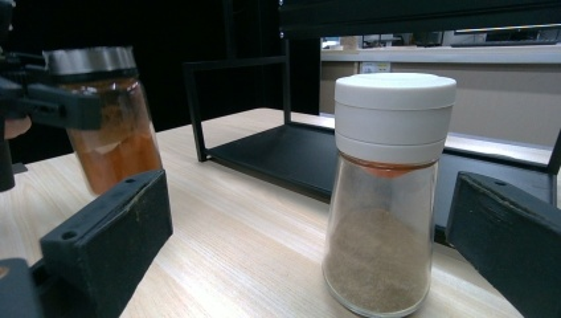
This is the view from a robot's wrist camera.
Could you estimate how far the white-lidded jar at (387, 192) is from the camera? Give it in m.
About 0.152 metres.
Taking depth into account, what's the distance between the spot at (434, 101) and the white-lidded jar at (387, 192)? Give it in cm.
About 5.1 centimetres.
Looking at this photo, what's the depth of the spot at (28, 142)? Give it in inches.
About 41.3 inches.
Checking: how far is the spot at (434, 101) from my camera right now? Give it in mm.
About 131 millimetres.
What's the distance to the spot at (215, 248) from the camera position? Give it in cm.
About 23.8 centimetres.
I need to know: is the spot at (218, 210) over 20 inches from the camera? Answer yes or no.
No.
